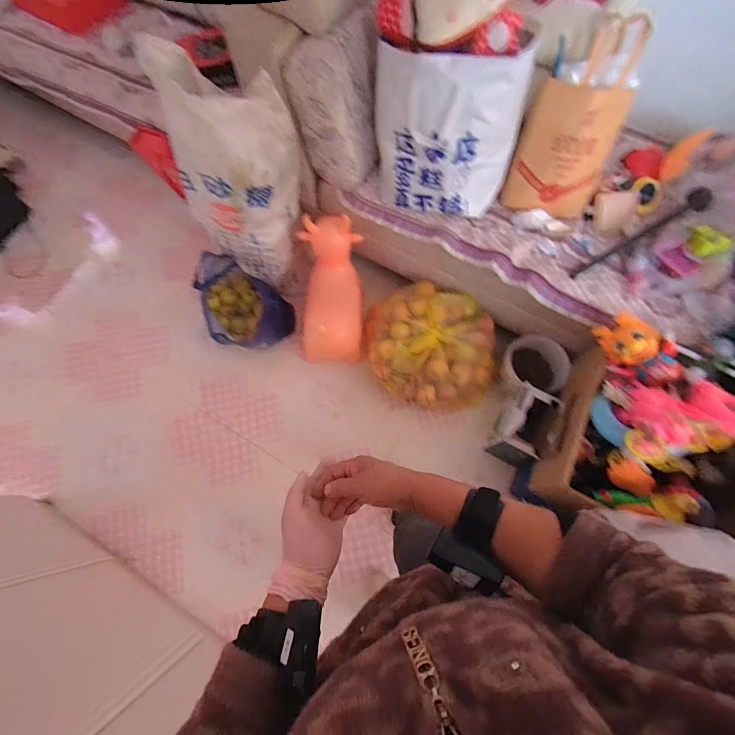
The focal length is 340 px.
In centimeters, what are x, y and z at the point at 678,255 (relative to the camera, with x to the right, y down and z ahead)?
(93.4, -33.5, 101.9)

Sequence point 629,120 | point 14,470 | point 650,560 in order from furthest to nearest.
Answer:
1. point 629,120
2. point 14,470
3. point 650,560

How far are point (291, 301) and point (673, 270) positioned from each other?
51.19 inches

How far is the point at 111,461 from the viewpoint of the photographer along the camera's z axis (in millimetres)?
1209

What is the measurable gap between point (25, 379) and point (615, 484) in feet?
6.505

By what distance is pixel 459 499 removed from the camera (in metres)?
0.368

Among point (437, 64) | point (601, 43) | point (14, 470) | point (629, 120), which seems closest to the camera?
point (437, 64)

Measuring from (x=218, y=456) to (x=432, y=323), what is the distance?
0.908 m

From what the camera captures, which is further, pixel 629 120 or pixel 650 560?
pixel 629 120

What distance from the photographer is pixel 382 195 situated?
1145 millimetres

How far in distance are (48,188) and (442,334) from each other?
6.545ft

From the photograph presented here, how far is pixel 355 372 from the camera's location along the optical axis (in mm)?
1326

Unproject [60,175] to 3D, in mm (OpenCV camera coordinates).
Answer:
(-1504, -942, 1666)

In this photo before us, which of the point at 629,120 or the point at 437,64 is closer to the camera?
the point at 437,64

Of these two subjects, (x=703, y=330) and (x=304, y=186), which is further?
(x=304, y=186)

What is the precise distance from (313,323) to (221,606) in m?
0.974

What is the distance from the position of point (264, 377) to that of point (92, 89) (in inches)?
53.40

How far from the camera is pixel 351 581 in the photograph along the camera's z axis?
1.106 metres

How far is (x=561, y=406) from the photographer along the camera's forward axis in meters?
1.078

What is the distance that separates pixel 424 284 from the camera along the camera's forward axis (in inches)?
49.58

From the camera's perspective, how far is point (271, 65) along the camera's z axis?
92.8 centimetres

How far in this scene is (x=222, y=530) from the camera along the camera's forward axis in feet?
3.808

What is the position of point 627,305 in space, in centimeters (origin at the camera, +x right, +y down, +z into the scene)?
(79.1, -18.8, 103.3)
